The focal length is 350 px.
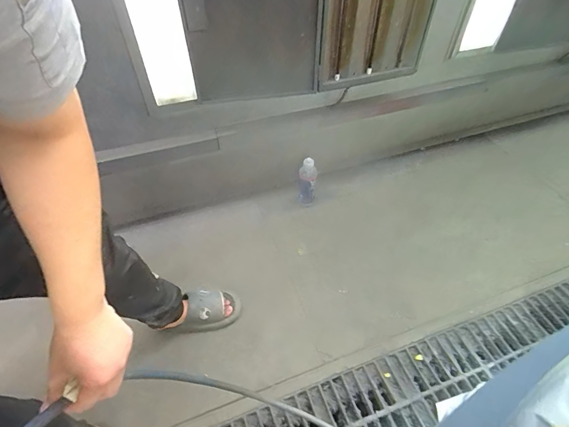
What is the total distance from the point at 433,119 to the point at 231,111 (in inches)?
24.34

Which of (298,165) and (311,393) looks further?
(298,165)

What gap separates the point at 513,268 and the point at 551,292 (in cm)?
10.6

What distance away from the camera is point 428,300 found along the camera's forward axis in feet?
3.42

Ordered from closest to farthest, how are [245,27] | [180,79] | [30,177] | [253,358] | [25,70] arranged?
[25,70] < [30,177] < [245,27] < [180,79] < [253,358]

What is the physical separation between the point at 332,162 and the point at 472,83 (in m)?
0.50

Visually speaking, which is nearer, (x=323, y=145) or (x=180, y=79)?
(x=180, y=79)

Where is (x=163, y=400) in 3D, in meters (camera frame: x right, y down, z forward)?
(-0.311, 0.481, 0.896)

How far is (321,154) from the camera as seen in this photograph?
120.8cm

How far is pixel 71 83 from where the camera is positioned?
31.9 centimetres

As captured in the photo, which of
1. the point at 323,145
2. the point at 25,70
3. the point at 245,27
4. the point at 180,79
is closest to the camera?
the point at 25,70

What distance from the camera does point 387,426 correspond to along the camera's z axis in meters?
0.86

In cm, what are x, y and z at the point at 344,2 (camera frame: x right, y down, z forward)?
(12.2, -42.6, 70.3)

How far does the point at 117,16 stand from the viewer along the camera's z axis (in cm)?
77.0

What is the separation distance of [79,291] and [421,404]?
84.8 centimetres

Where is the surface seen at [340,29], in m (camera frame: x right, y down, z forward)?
(0.124, -0.404, 0.764)

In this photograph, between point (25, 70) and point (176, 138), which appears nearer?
point (25, 70)

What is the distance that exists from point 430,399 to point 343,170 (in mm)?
774

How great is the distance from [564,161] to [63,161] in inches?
49.64

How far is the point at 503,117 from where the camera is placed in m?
1.09

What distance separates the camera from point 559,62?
0.83 m

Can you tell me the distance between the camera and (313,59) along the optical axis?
2.787 ft

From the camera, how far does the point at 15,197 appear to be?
0.36m
